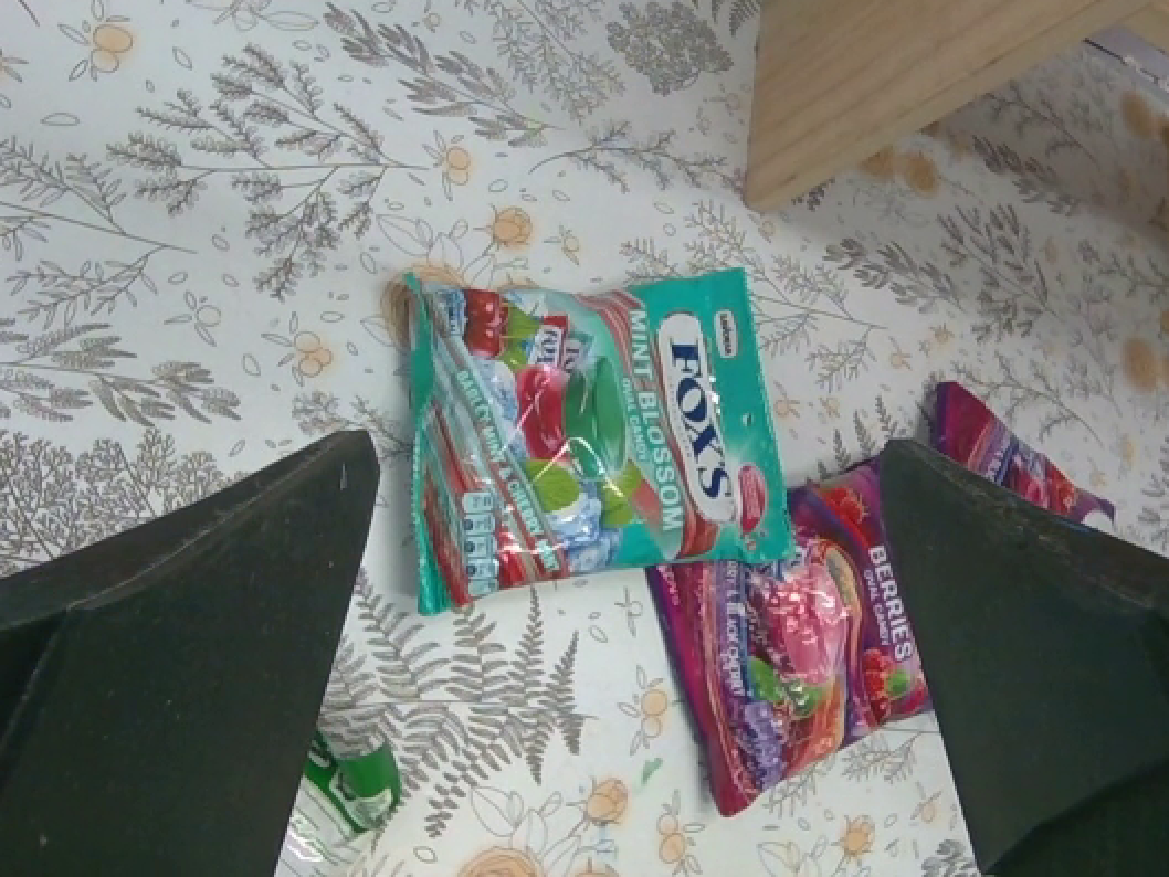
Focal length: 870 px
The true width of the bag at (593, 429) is 16.1 cm.
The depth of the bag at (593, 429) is 35.4 cm.
